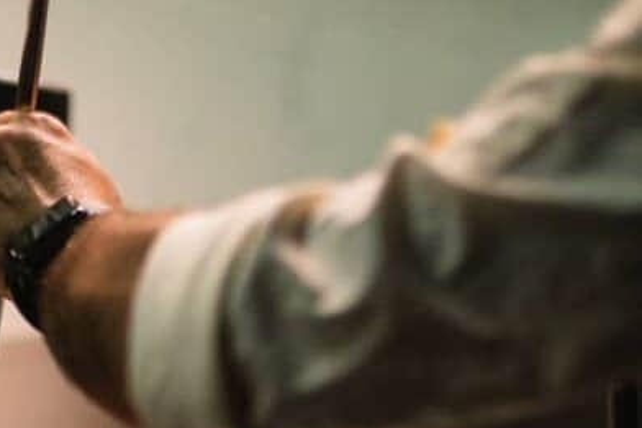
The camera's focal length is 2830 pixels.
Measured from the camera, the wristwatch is 1.36 metres away.
